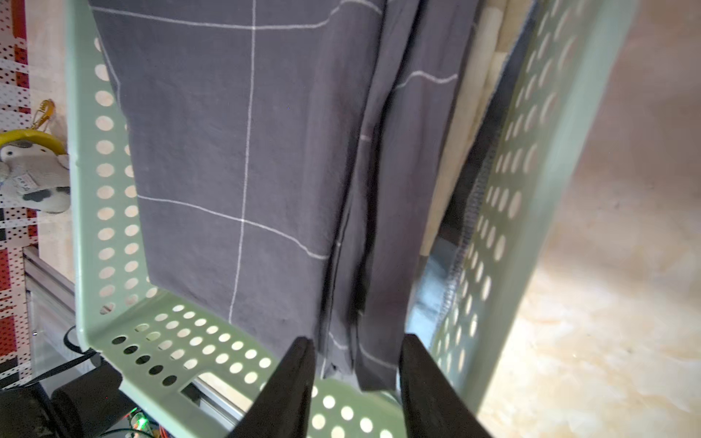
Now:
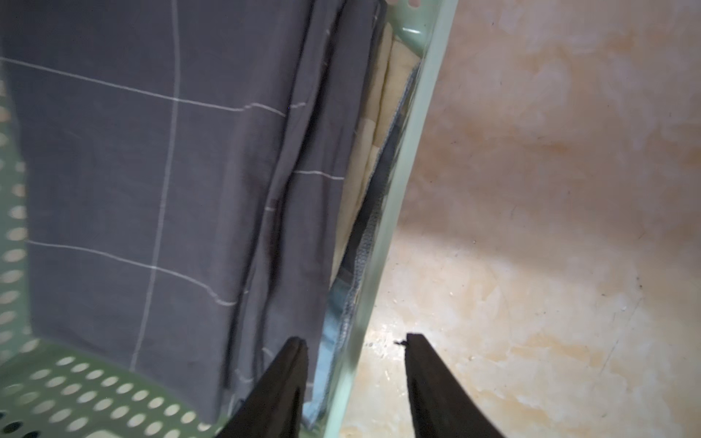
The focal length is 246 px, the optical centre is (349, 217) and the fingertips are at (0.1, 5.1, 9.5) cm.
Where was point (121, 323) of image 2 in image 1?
[218, 276]
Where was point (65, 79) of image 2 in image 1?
[150, 23]
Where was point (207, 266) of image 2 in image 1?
[295, 216]
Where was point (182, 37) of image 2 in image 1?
out of view
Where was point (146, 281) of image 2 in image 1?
[237, 234]
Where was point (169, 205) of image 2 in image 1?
[254, 153]
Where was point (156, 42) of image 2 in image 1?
out of view
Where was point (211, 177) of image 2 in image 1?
[294, 114]
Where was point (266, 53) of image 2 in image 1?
out of view
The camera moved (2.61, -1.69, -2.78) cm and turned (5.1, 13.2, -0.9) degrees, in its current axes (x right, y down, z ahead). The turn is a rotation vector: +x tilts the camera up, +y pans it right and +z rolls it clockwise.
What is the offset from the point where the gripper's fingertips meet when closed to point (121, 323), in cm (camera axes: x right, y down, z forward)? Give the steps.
In image 1: (218, 276)
Lens distortion: small, but non-square pixels can throw off triangulation
Estimated depth ≈ 15.0 cm
Right of the camera ≈ -14.0 cm
Down from the camera ≈ 6.1 cm
Offset = (right, down, depth) - fingertips = (-14.0, 6.1, 15.0) - (0.1, 5.1, 9.5) = (-14.1, 1.0, 5.5) cm
If I closed now, would that point be between the fingertips? no
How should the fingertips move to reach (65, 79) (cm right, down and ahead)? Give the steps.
In image 1: (150, 23)
Lens distortion: small
Without the rotation = (150, 23) rotated by (-5.1, -13.2, 0.9) degrees = (58, 10)
Shift in y = 10 - 79 = -69 px
Pixels from centre = 10 - 217 = -207 px
Depth = (focal length · move down - pixels from centre · move ahead) / shift = (246 · (-1.69) - (-207) · (-2.78)) / (-69) = (-415.74 - 575.46) / (-69) = -991.2 / (-69) = 14.4 cm
Right of the camera ≈ -16.8 cm
Down from the camera ≈ -7.6 cm
Offset = (right, down, depth) - fingertips = (-16.8, -7.6, 14.4) - (0.1, 5.1, 9.5) = (-16.9, -12.7, 4.9) cm
If I closed now, would that point be between the fingertips? no
